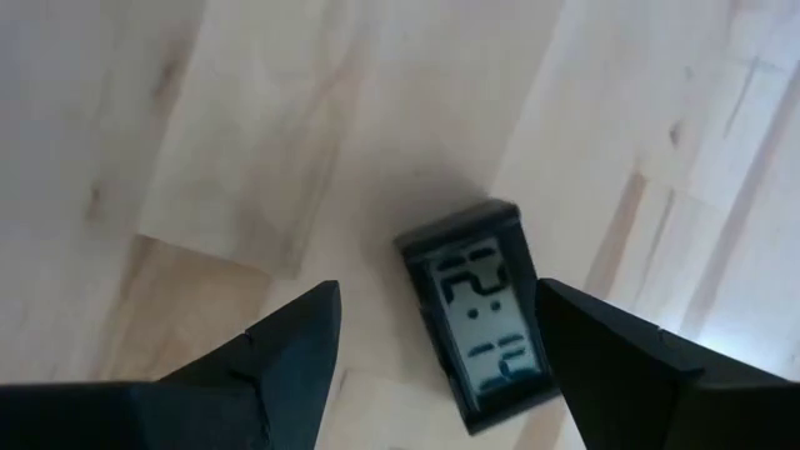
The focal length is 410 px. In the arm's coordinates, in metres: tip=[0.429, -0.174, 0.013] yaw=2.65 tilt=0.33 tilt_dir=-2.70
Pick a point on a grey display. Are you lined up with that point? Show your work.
Grey display: at (481, 316)
Going straight down, the gripper lands at: (445, 291)
Error right in the image ≈ 0.011 m
Error up in the image ≈ -0.008 m
Image right, in the arm's axes = (cos(yaw), sin(yaw)) = (cos(2.65), sin(2.65)) = (-0.882, 0.472)
Image up, in the arm's axes = (-sin(yaw), cos(yaw)) = (-0.472, -0.882)
Move = error right * image right + error up * image up = 0.011 * (-0.882, 0.472) + (-0.008) * (-0.472, -0.882) = (-0.006, 0.012) m
Goal = tip + move = (0.429, -0.174) + (-0.006, 0.012) = (0.423, -0.162) m
Length of the move = sqrt((-0.006)^2 + 0.012^2) = 0.013 m
Lined up (within 0.02 m)? 0.013 < 0.02, so yes
